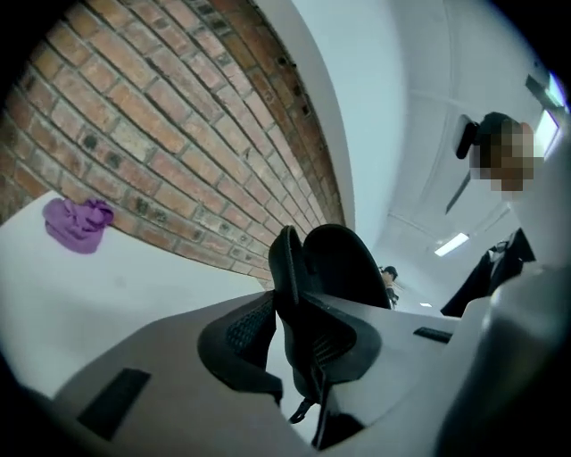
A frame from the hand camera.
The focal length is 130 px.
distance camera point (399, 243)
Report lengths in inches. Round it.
121 in from the camera.
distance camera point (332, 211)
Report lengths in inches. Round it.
35 in from the camera.
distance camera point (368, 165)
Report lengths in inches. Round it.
26 in from the camera.
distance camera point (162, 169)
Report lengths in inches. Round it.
9 in from the camera.
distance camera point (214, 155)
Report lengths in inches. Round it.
12 in from the camera.
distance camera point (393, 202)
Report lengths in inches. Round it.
99 in from the camera.
